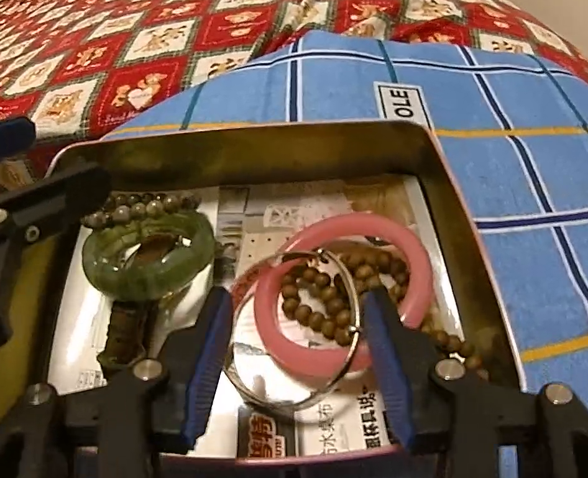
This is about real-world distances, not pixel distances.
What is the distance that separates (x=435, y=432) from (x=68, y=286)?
0.182 metres

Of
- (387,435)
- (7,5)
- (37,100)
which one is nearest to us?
(387,435)

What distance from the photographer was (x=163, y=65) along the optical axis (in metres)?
0.347

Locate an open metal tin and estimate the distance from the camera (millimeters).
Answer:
[243, 142], 187 millimeters

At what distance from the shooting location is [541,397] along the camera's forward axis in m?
0.067

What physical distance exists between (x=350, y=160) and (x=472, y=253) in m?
0.088

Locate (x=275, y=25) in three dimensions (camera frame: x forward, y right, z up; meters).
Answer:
(0.358, -0.019, 0.225)

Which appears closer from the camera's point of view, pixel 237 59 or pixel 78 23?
pixel 237 59

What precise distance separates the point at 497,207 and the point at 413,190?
5.3cm

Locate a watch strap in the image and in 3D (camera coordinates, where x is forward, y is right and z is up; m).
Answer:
(125, 331), at (0.149, -0.072, -0.041)

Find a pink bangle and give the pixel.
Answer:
(394, 236)

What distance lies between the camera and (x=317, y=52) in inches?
10.94

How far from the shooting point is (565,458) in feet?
0.164

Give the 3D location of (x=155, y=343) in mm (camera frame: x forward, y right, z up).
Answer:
(159, -61, -48)

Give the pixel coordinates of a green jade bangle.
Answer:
(150,275)

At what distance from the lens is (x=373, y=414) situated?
0.450 ft

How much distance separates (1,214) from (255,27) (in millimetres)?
366

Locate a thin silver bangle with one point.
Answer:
(268, 393)

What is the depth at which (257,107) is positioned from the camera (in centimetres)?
25.7

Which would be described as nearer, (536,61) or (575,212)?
(575,212)

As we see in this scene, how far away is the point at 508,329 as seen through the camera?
0.361 feet

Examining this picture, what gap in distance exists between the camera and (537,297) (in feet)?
0.529
